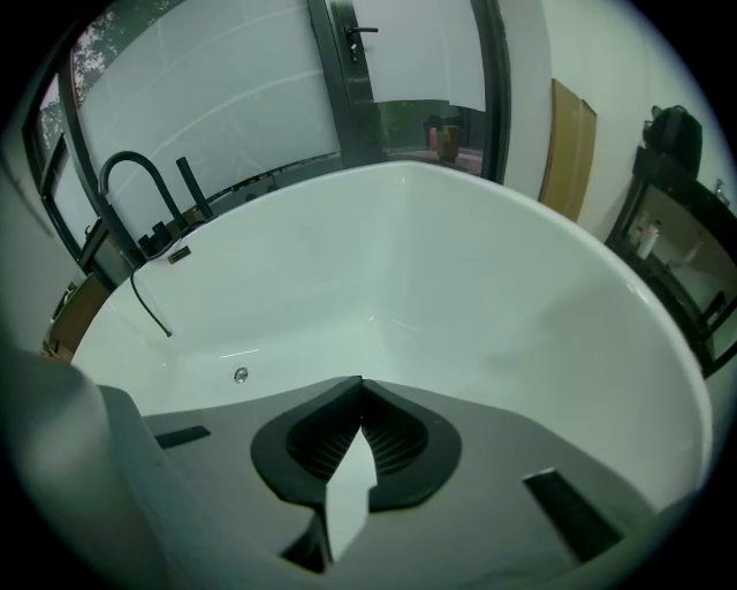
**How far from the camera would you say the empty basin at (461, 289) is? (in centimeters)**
Around 25.5 cm

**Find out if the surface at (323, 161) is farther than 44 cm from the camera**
Yes

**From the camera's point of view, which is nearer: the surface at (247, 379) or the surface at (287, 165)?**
The surface at (247, 379)

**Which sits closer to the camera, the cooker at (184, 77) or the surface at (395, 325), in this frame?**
No cooker visible

